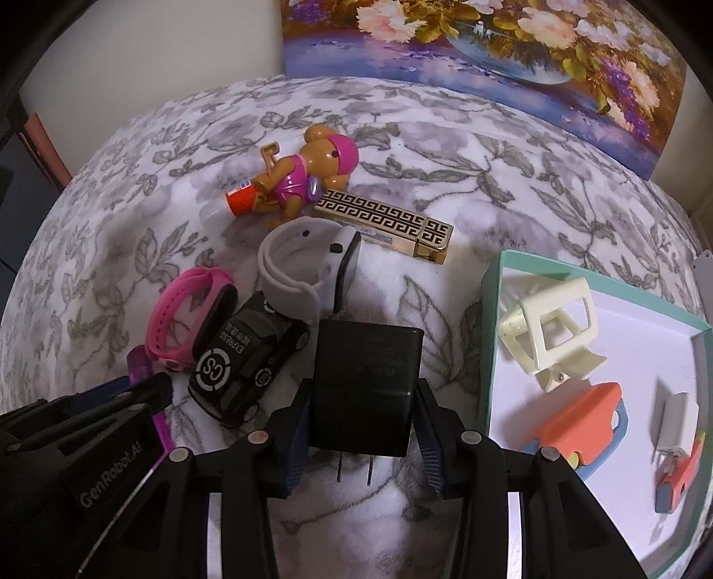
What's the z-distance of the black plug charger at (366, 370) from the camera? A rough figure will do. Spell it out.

Ten centimetres

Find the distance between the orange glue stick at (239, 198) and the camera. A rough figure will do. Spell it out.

Fifteen centimetres

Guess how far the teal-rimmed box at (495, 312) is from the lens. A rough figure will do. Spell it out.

Eleven centimetres

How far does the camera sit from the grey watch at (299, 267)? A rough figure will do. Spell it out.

Fifteen centimetres

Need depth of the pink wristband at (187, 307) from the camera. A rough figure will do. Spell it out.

Fourteen centimetres

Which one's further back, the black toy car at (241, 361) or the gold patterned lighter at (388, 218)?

The gold patterned lighter

